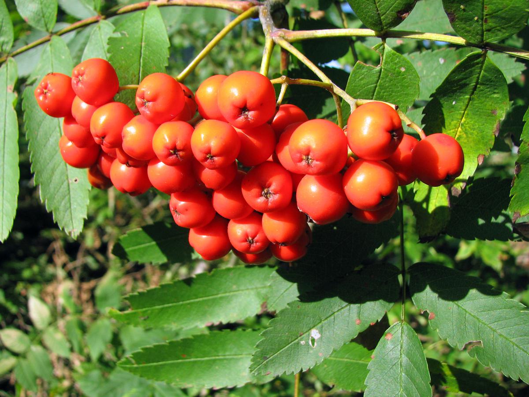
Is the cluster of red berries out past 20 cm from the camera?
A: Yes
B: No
B
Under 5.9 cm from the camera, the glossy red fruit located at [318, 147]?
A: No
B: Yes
A
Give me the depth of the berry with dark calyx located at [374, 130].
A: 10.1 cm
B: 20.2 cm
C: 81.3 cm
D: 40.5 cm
A
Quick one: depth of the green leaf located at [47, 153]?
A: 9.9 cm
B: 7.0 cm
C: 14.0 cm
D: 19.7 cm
C
